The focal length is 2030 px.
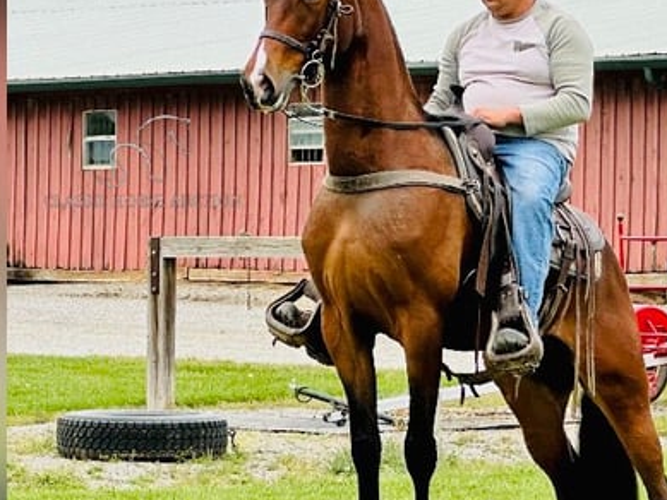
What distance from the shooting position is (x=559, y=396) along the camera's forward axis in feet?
27.9

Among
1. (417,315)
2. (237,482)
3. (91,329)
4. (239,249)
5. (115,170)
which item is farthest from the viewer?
(115,170)

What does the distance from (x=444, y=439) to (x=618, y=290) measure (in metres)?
7.93

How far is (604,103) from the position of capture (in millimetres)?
28943

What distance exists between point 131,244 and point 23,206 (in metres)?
2.28

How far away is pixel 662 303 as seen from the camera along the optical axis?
26428 mm

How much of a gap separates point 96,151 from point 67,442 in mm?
19207

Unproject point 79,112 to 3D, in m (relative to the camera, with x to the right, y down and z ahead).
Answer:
(-4.20, -2.28, 33.76)

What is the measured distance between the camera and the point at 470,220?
7.81m

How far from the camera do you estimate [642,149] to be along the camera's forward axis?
2832 cm

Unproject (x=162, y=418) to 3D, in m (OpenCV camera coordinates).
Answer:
(-1.24, 1.22, 14.68)

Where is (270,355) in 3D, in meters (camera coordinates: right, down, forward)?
(-0.76, 1.26, 24.19)

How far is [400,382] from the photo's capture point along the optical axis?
20169 millimetres

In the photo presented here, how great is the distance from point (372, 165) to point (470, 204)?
44 centimetres

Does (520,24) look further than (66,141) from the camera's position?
No

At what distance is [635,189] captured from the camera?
1110 inches

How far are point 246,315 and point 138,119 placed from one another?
5303 mm

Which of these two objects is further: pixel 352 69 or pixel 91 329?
pixel 91 329

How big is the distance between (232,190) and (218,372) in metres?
10.1

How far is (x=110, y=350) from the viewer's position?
24.8m

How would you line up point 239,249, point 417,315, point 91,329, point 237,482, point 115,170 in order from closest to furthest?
point 417,315
point 237,482
point 239,249
point 91,329
point 115,170

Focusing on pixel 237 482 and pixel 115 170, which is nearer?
pixel 237 482

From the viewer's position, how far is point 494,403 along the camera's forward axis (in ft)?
65.4
